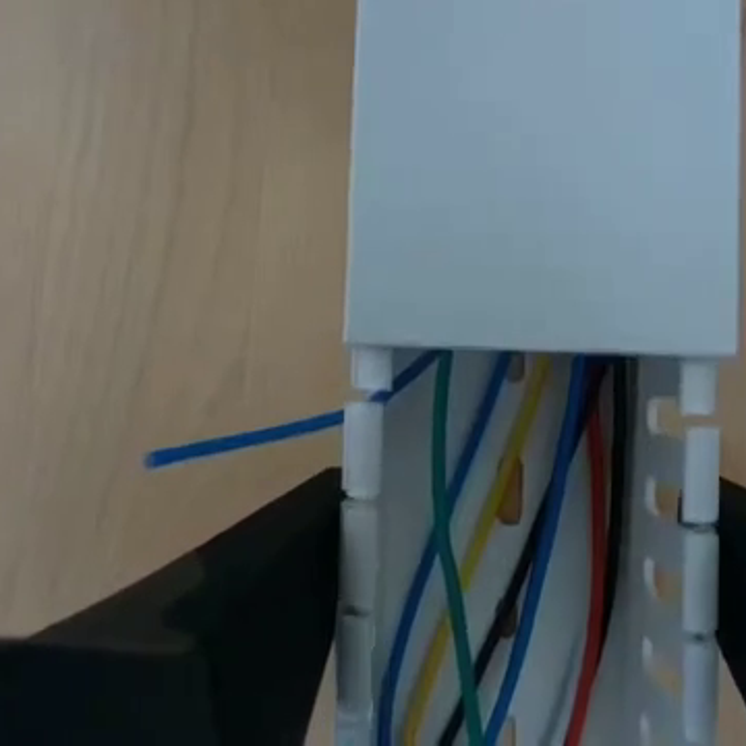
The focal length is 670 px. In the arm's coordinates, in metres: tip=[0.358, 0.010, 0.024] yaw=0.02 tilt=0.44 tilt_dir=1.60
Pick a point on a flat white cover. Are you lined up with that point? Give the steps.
Flat white cover: pixel (546, 168)
Where the gripper would land: (513, 489)
Gap right in the image ≈ 0.001 m
Gap up in the image ≈ 0.042 m
Image right, in the arm's axes = (cos(yaw), sin(yaw)) = (cos(0.02), sin(0.02)) = (1.000, 0.020)
Image up, in the arm's axes = (-sin(yaw), cos(yaw)) = (-0.020, 1.000)
Move = gap right × image right + gap up × image up = 0.001 × (1.000, 0.020) + 0.042 × (-0.020, 1.000) = (0.000, 0.042) m
Goal = tip + move = (0.358, 0.010) + (0.000, 0.042) = (0.358, 0.052) m
Length of the move = √(0.000² + 0.042²) = 0.042 m
Lined up (within 0.02 m)? 0.042 ≥ 0.02, so no
